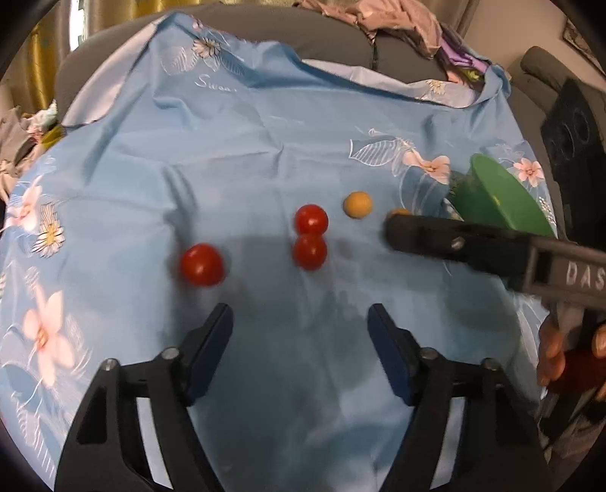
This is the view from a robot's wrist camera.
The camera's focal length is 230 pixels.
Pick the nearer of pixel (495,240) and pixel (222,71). Pixel (495,240).
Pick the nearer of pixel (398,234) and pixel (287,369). Pixel (398,234).
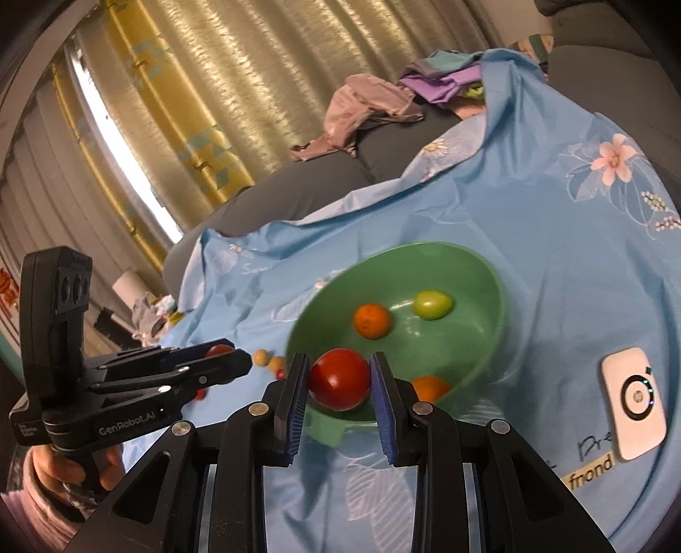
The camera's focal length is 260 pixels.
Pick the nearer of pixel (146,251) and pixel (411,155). Pixel (411,155).
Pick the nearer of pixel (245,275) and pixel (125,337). Pixel (245,275).
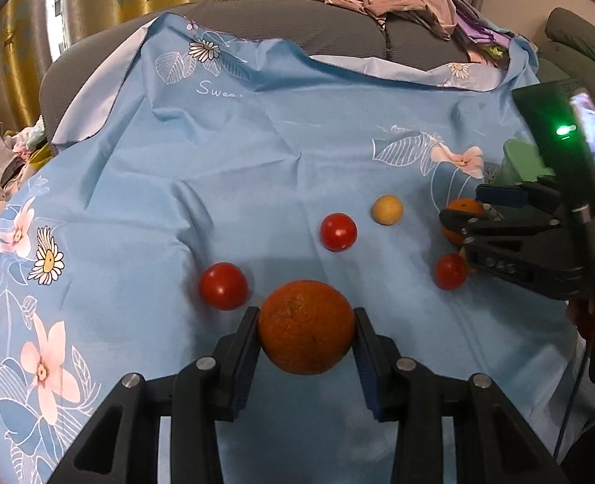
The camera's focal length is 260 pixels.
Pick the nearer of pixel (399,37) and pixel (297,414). Pixel (297,414).
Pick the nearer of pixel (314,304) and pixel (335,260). Pixel (314,304).
